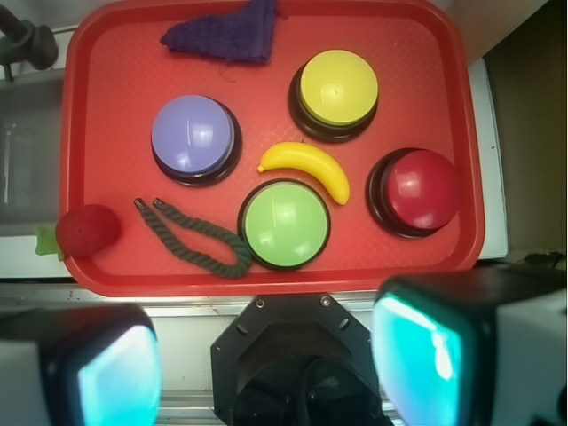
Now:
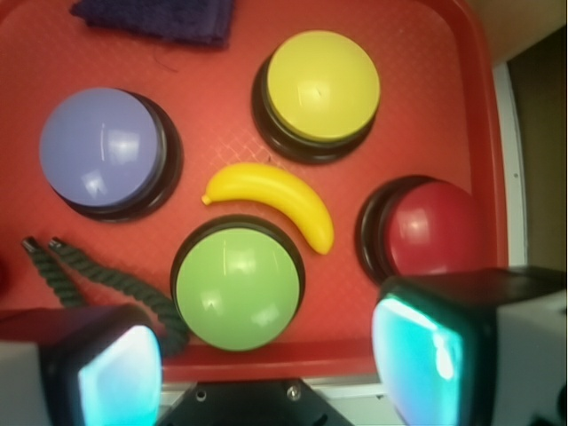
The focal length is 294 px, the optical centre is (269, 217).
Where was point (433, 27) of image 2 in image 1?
[421, 37]
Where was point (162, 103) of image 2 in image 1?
[226, 104]
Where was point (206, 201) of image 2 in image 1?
[260, 170]
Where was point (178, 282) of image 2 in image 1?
[246, 220]
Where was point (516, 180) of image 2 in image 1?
[493, 151]
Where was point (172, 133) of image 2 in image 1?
[236, 124]
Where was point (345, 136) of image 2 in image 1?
[355, 121]
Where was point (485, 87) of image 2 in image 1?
[462, 80]
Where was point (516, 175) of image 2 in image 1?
[493, 147]
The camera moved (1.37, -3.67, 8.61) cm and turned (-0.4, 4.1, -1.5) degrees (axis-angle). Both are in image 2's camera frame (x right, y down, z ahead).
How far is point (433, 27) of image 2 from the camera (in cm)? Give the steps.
Match in image 1: (421, 37)
Lens distortion: too large to triangulate
Depth by eye ≈ 22.5 cm
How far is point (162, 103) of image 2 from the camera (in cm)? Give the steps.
Match in image 1: (226, 104)
Lens distortion: small
With the camera's turn undone = (226, 104) rotated by (0.4, -4.1, 1.5) degrees = (207, 99)
Shift in x = 207 - 162 = 45 px
Pixels from centre = 207 - 269 = -62 px
Depth = (focal length * move right - pixels from centre * move ahead) / shift = (294 * 1.37 - (-62) * 8.61) / 45 = (402.78 - (-533.82)) / 45 = 936.6 / 45 = 20.8 cm
